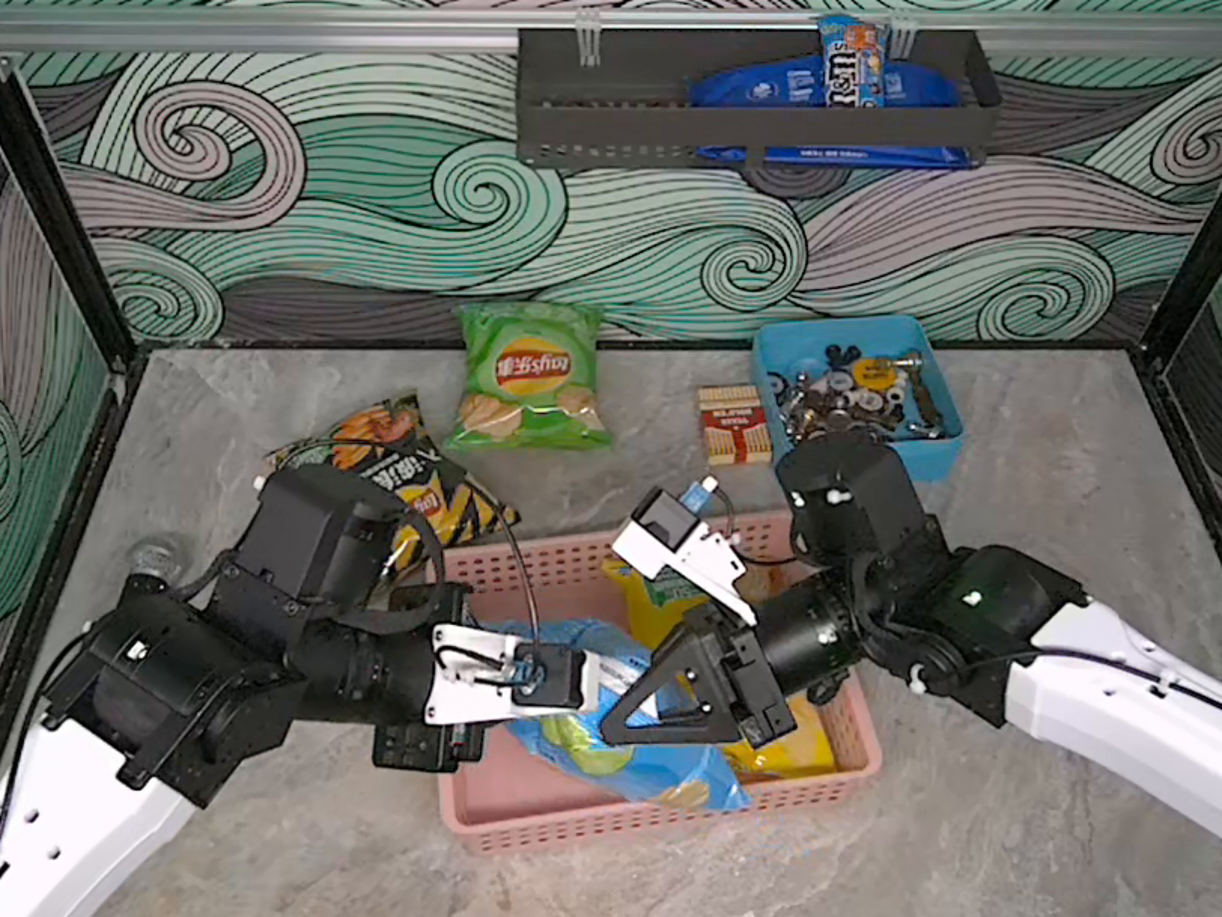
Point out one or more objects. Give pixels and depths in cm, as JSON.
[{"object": "blue packet on shelf", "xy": [777, 82], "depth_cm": 94.9}, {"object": "small snack packet on shelf", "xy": [854, 47], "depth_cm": 92.5}, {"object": "red playing card box", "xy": [736, 432], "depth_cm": 113.5}]
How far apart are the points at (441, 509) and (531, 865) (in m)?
0.32
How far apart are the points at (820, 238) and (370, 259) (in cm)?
49.6
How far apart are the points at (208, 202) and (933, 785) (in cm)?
89.8
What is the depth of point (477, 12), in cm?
96.8
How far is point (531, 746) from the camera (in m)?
0.70
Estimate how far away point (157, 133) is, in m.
1.07
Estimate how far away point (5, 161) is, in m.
1.05
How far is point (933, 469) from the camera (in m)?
1.13
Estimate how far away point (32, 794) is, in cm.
43.7
